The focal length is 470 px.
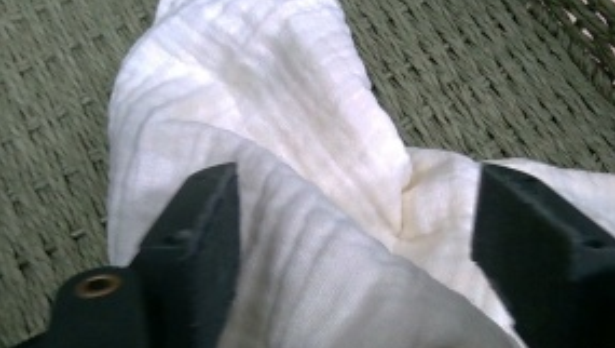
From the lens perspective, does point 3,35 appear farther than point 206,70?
Yes

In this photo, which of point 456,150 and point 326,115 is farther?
point 456,150

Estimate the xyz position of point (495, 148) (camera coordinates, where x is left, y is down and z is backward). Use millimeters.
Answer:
(-75, -10, -185)

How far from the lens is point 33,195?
18.0cm

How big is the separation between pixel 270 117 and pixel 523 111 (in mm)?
105

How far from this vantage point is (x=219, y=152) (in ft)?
0.446

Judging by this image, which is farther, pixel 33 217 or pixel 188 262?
pixel 33 217

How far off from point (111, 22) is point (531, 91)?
0.180 meters

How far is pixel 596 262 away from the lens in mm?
70

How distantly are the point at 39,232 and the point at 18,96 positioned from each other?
58 mm

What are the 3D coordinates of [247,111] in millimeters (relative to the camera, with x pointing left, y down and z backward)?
(21, -22, -162)

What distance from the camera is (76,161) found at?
0.603 ft

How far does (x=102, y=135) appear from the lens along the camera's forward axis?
0.614ft

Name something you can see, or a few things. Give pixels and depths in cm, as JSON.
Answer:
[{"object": "crumpled white cloth", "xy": [260, 72], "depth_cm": 16.5}]

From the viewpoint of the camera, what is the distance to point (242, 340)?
0.106 m

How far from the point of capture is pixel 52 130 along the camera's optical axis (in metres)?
0.188

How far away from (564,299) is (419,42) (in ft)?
0.481

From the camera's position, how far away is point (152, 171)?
0.436 ft
